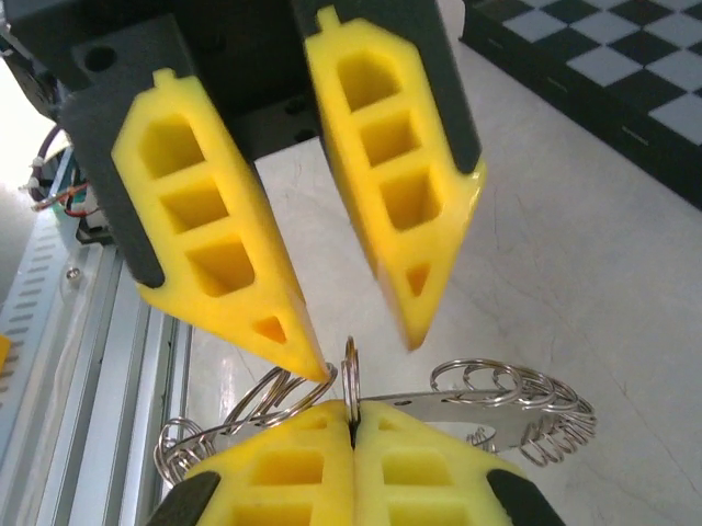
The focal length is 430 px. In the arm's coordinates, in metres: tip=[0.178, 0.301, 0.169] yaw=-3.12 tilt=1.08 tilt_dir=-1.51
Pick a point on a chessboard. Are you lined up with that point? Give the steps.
Chessboard: at (615, 63)
Spot straight below the gripper: (375, 509)
Offset right in the image: about 0.204 m
Offset up in the image: about 0.299 m
Image right, in the arm's axes = (cos(yaw), sin(yaw)) = (cos(-3.12), sin(-3.12)) = (-1.000, -0.022)
Image up, in the arm's axes = (-sin(yaw), cos(yaw)) = (0.022, -1.000)
Move = offset right * image right + offset up * image up = 0.204 * (-1.000, -0.022) + 0.299 * (0.022, -1.000) = (-0.197, -0.303) m
New position = tip + move = (0.178, 0.301) + (-0.197, -0.303) = (-0.019, -0.002) m
Distance to move = sqrt((-0.197)^2 + (-0.303)^2) = 0.361 m
Lined up (within 0.02 m)? 0.361 >= 0.02, so no
